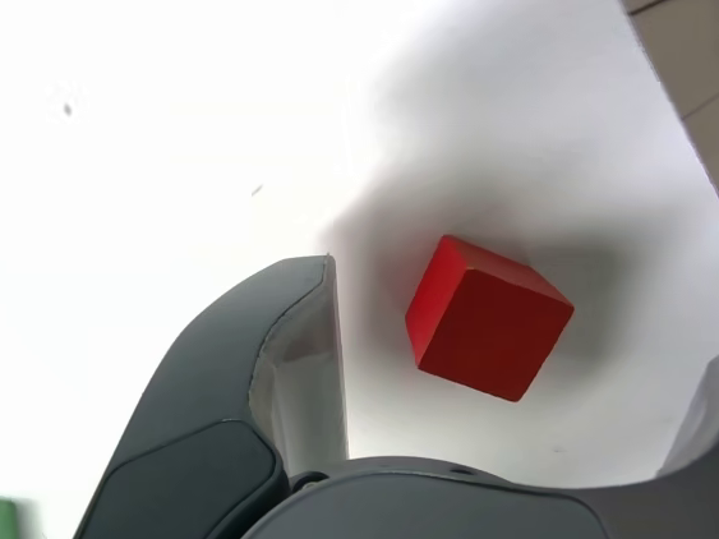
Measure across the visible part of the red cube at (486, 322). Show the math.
Physical size ≈ 5.2 cm
Edges: (416, 294), (552, 349)
Size in pixels = √((552 - 416)² + (349 - 294)²) = 147 px
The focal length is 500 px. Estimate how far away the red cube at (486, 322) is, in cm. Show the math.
Distance = focal length · physical size / size in pixels = 500 · 5.2 / 147 = 17.7 cm
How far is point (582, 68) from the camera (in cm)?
16.7
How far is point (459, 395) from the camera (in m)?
0.220
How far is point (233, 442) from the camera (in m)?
0.071
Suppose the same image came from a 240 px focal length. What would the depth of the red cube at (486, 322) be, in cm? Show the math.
Distance = focal length · physical size / size in pixels = 240 · 5.2 / 147 = 8.5 cm
